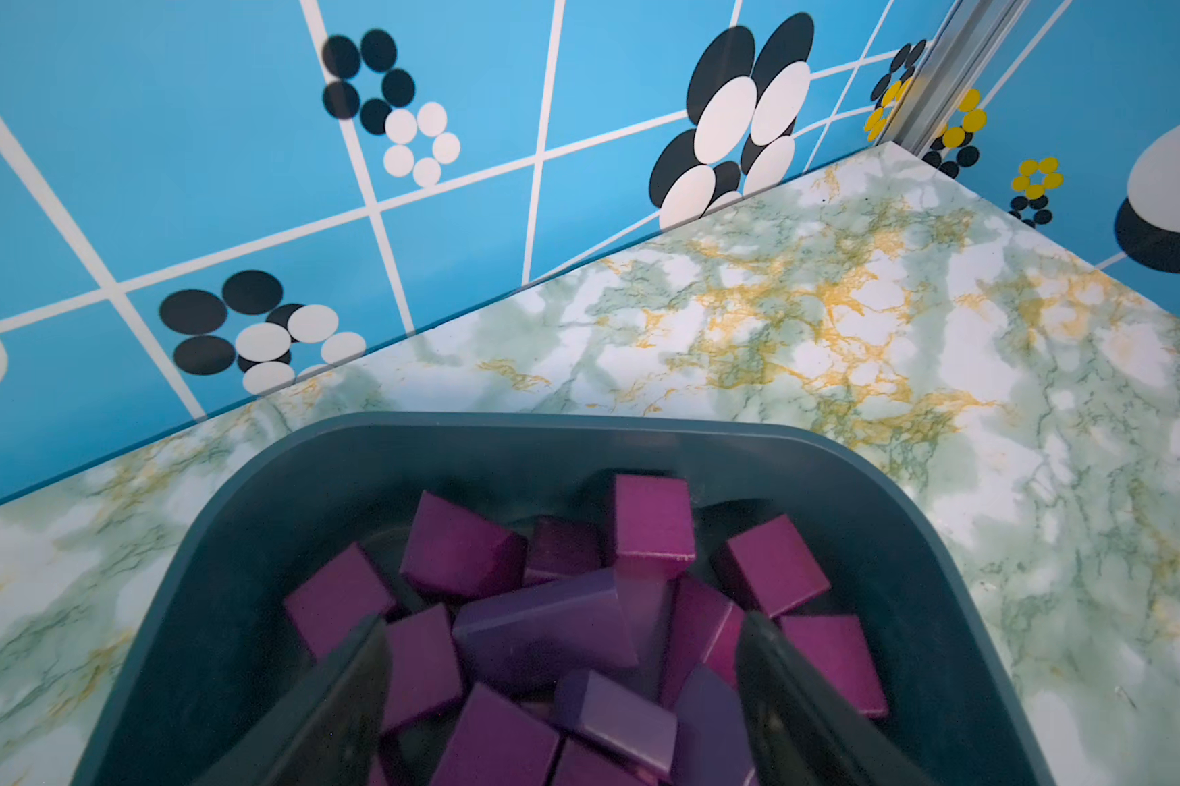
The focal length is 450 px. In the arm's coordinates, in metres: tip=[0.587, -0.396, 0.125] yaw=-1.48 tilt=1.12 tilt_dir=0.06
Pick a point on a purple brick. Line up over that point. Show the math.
Purple brick: at (543, 631)
Spot straight below the gripper: (540, 680)
Offset right in the image ≈ 0.000 m
Offset up in the image ≈ 0.012 m
Image right, in the arm's axes = (cos(yaw), sin(yaw)) = (cos(-1.48), sin(-1.48)) = (0.091, -0.996)
Image up, in the arm's axes = (-sin(yaw), cos(yaw)) = (0.996, 0.091)
Move = offset right · image right + offset up · image up = 0.000 · (0.091, -0.996) + 0.012 · (0.996, 0.091) = (0.012, 0.001) m
New position = tip + move = (0.587, -0.396) + (0.012, 0.001) = (0.599, -0.395) m
Distance to move = √(0.012² + 0.001²) = 0.012 m
Already lined up (within 0.02 m)? 0.012 < 0.02, so yes
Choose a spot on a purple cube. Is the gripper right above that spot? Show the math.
Purple cube: at (462, 560)
Spot straight below the gripper: (540, 680)
Offset right in the image ≈ -0.030 m
Offset up in the image ≈ 0.035 m
Image right, in the arm's axes = (cos(yaw), sin(yaw)) = (cos(-1.48), sin(-1.48)) = (0.091, -0.996)
Image up, in the arm's axes = (-sin(yaw), cos(yaw)) = (0.996, 0.091)
Move = offset right · image right + offset up · image up = -0.030 · (0.091, -0.996) + 0.035 · (0.996, 0.091) = (0.032, 0.033) m
New position = tip + move = (0.587, -0.396) + (0.032, 0.033) = (0.619, -0.363) m
Distance to move = √(0.032² + 0.033²) = 0.046 m
Lined up (within 0.02 m)? 0.046 ≥ 0.02, so no
